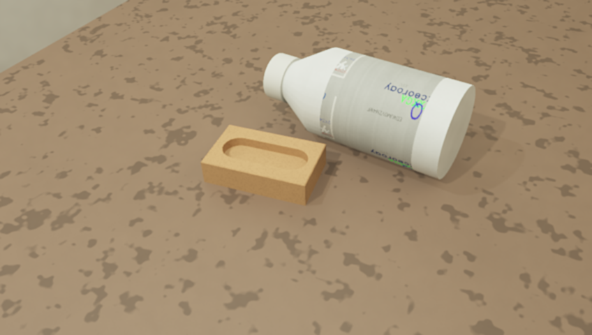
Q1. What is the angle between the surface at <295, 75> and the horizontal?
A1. 52°

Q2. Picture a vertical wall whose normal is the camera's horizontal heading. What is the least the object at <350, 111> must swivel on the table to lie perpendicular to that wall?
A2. 56°

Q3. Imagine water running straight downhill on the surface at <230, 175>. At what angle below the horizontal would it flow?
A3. 90°

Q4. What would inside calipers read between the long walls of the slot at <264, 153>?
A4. 2 cm

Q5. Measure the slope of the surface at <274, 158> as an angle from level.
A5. 0°

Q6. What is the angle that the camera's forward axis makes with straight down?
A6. 49°

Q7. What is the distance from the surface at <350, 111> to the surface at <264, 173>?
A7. 6 cm

